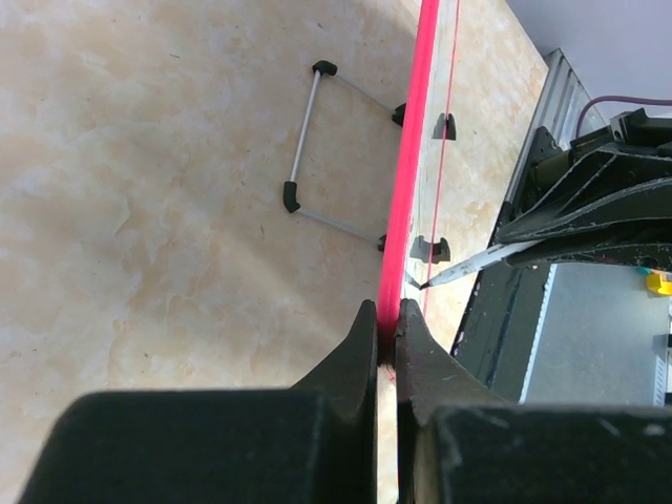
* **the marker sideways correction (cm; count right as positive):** 6.3
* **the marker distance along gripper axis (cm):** 9.5
